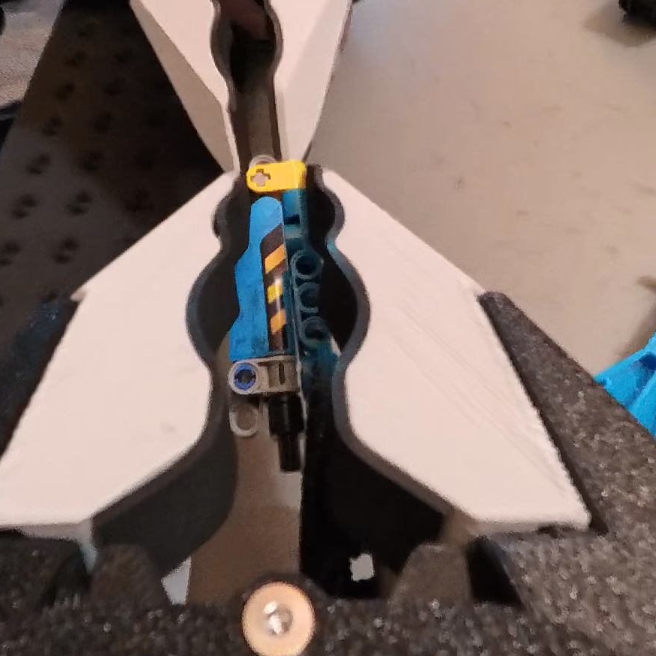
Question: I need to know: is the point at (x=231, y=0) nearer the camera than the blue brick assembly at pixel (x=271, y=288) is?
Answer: no

